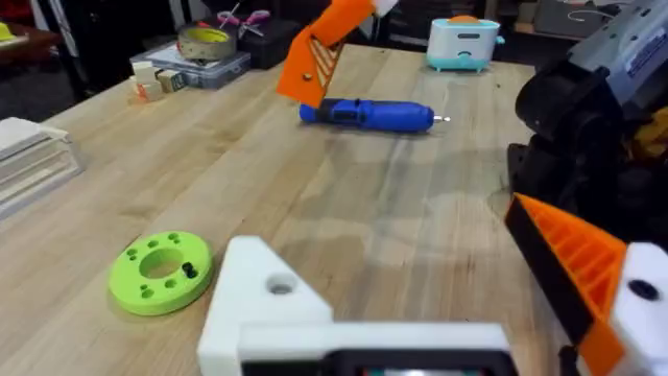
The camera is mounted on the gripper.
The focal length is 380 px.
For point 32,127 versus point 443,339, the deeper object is point 32,127.
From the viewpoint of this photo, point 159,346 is 30 cm away.
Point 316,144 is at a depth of 56 cm.
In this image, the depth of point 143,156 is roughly 52 cm.
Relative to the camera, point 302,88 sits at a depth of 31 cm.
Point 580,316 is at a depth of 12 cm.
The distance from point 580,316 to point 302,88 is 25 cm.
